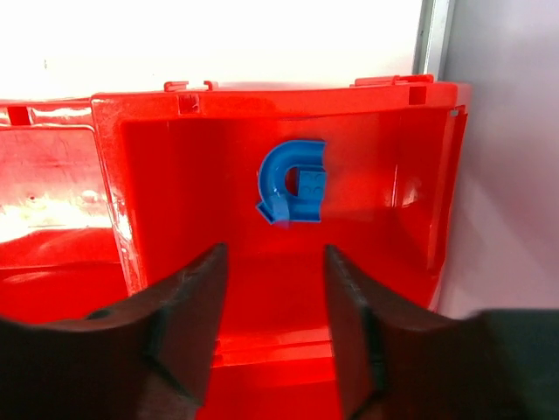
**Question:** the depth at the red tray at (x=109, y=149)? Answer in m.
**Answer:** ~0.126 m.

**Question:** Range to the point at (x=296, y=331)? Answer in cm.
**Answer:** ~16.5 cm.

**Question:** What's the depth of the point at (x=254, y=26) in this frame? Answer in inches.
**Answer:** ~7.5 in.

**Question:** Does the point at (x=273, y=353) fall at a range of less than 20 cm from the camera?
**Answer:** Yes.

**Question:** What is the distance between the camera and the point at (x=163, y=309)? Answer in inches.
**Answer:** ~3.1 in.

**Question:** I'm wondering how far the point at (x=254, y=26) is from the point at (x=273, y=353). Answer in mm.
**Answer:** ~174 mm.

